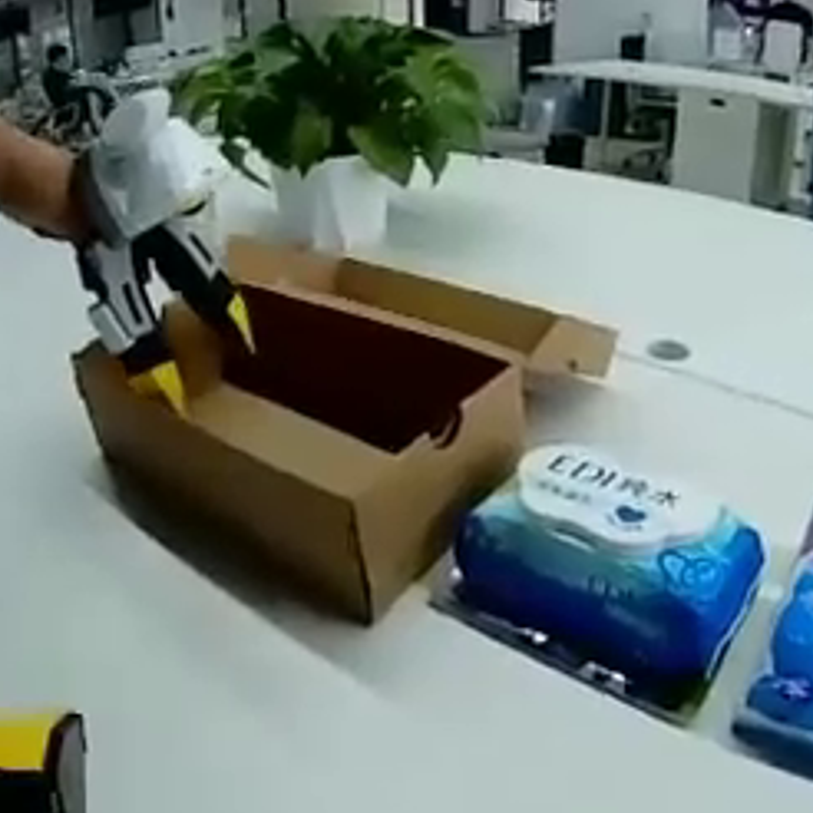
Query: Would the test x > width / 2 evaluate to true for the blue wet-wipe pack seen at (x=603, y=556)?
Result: yes
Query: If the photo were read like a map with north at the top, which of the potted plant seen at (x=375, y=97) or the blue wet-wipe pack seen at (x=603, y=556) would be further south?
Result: the blue wet-wipe pack
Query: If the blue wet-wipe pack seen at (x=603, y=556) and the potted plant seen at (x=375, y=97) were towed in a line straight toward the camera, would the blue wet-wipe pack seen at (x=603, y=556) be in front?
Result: yes
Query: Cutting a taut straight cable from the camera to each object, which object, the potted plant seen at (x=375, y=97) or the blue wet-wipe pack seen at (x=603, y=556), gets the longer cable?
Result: the potted plant
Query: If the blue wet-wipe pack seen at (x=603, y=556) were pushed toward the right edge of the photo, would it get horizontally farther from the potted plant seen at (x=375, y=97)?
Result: yes
